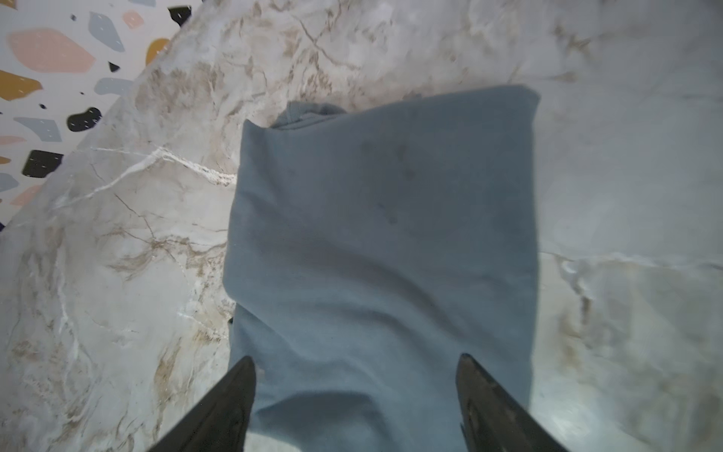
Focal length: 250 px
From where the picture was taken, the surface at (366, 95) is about 214 mm away.
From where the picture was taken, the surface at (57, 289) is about 333 mm away.
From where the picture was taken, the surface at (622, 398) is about 145 mm away.
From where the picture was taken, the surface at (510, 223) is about 163 mm away.
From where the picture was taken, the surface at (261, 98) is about 251 mm away.
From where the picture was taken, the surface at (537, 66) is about 174 mm away.
